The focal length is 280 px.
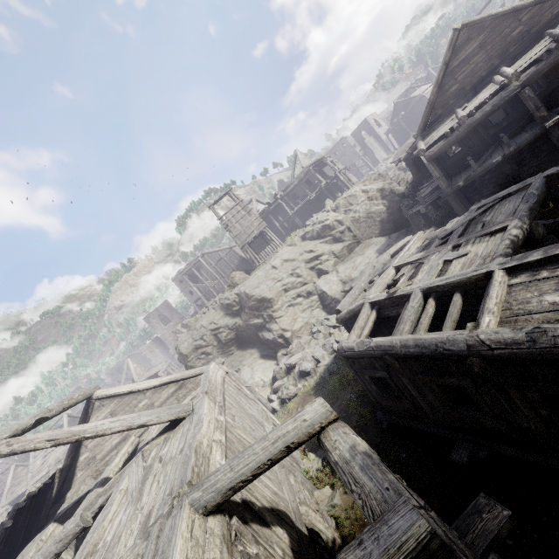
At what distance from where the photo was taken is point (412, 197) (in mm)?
18812

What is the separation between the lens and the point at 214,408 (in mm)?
8125

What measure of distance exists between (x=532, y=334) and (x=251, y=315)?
58.4ft

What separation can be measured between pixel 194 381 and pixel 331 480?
6.81m

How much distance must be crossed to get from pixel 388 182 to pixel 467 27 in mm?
15144

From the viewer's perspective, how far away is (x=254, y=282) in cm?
2184

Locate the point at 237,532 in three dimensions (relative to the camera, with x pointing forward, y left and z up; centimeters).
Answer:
(406, 62, -368)

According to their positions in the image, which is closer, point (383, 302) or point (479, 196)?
point (383, 302)

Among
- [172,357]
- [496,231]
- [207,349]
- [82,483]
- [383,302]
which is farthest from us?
[172,357]

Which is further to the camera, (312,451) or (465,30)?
(465,30)

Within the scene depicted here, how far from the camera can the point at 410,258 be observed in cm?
1051

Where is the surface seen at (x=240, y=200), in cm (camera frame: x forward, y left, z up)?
(2942, 409, 832)

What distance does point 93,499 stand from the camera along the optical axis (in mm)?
7898

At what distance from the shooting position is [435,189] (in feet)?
57.4

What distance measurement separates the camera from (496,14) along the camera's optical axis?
13453mm

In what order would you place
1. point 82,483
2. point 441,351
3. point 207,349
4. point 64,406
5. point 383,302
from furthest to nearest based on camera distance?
1. point 207,349
2. point 82,483
3. point 64,406
4. point 383,302
5. point 441,351

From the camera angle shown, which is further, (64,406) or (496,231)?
(64,406)

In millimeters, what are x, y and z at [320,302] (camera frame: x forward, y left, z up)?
(20547, -3050, -1702)

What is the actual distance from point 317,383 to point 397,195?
2019 centimetres

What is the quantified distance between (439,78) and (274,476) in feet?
67.0

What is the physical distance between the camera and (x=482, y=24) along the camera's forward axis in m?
13.9

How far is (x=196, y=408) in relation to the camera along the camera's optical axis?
7.97 meters

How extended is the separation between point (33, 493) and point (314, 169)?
36352 mm
